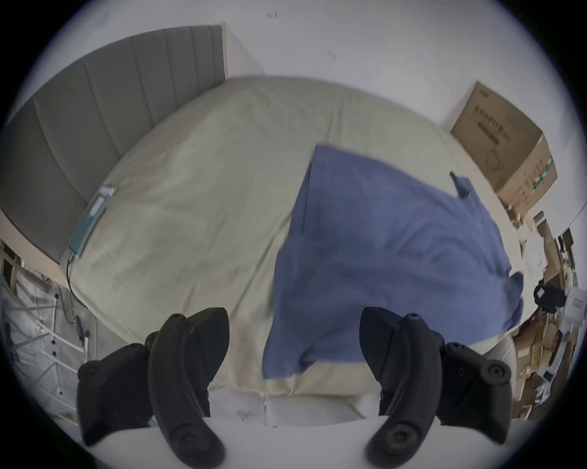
(1) Which is nearer to us in this shot, point [235, 203] or point [203, 159]?
[a] point [235, 203]
[b] point [203, 159]
Solution: a
(2) camera to point [310, 160] distance pls
[a] 618mm
[b] 290mm
[c] 136mm
[d] 1320mm
Solution: b
(3) Point [224, 91] — depth?
[a] 267mm
[b] 510mm
Solution: b
(4) Which is nearest the camera out of point [164, 315] and point [186, 193]?
[a] point [186, 193]
[b] point [164, 315]
Solution: b
(5) depth from camera for point [333, 123]
[a] 193mm
[b] 97mm
[c] 382mm
Solution: c
